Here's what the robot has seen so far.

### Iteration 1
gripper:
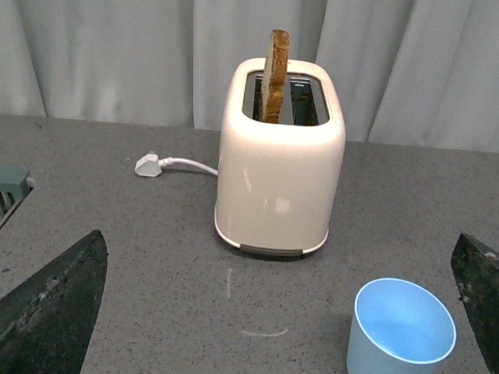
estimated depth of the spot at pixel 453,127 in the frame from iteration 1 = 0.708 m.

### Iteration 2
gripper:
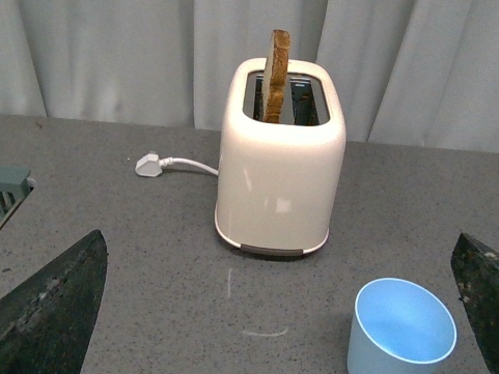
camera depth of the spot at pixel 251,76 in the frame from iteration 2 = 0.501 m.
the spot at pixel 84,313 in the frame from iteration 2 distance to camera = 0.087 m.
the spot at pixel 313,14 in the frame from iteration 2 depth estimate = 0.627 m.
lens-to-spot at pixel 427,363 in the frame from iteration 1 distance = 0.309 m.
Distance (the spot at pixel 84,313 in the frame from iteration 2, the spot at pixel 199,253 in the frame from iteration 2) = 0.403 m.
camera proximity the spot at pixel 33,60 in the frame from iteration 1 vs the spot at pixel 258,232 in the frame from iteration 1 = The spot at pixel 258,232 in the frame from iteration 1.
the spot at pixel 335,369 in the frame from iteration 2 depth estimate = 0.385 m.
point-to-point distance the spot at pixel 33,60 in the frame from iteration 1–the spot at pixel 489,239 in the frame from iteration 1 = 0.753 m.
